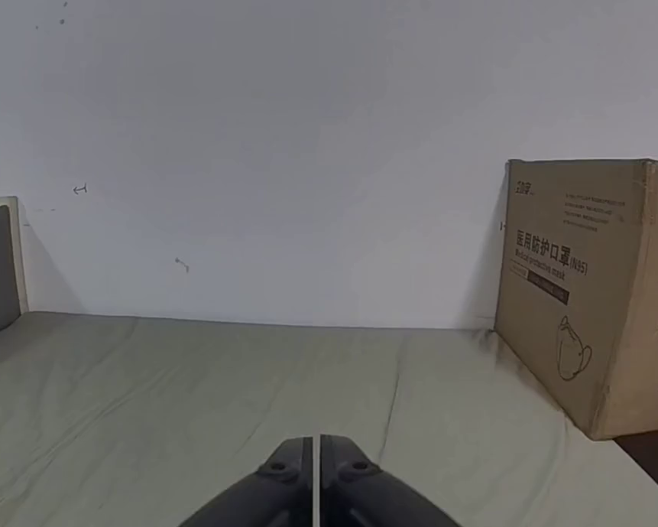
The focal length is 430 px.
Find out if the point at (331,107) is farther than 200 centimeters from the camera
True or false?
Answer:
False
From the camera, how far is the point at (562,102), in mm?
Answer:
It's roughly 1112 millimeters from the lens.
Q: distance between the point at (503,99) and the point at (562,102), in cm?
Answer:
The distance is about 19.7 centimeters.
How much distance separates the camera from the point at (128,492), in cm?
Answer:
Somewhere near 51.0 centimeters.
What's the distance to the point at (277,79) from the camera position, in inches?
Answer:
Looks like 43.8 inches.
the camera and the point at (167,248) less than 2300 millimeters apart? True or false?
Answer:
True
